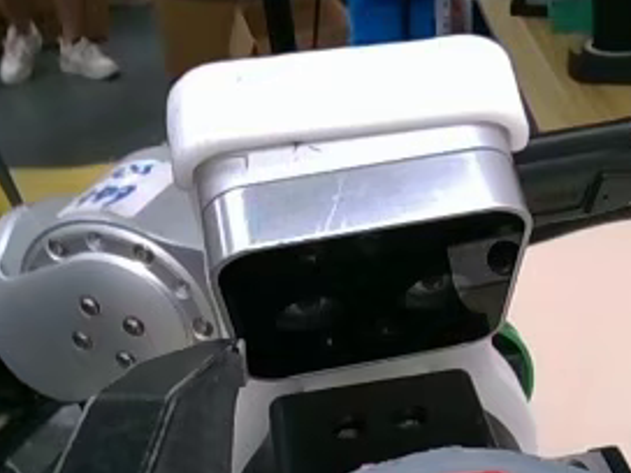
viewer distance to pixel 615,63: 116.8 cm
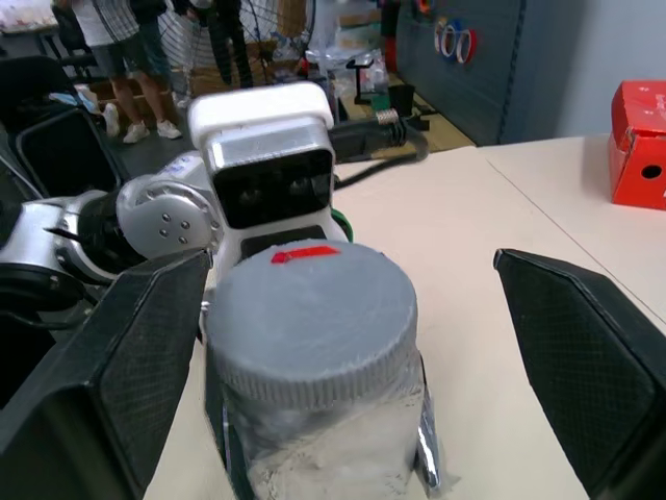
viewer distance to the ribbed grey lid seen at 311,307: 8.7 cm
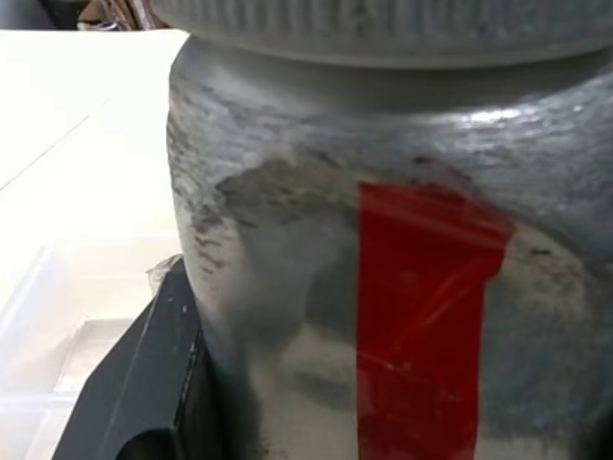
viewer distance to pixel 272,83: 5.4 cm
